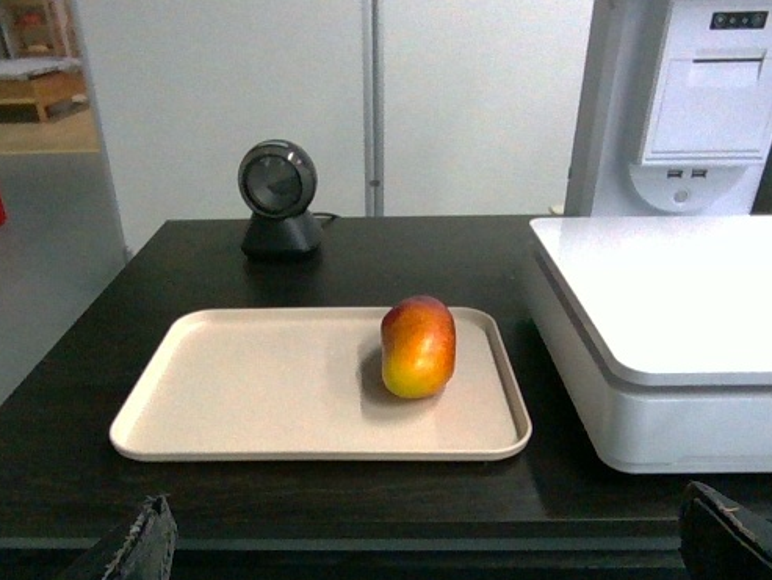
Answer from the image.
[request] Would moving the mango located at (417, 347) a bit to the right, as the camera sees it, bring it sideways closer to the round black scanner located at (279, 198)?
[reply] no
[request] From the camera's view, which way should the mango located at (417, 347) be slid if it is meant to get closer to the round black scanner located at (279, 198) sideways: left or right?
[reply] left
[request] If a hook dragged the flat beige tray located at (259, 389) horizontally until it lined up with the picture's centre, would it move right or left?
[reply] right
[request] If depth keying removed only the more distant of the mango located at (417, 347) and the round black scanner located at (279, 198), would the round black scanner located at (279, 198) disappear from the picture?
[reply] yes
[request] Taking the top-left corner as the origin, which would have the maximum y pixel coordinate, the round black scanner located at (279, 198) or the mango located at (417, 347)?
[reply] the mango
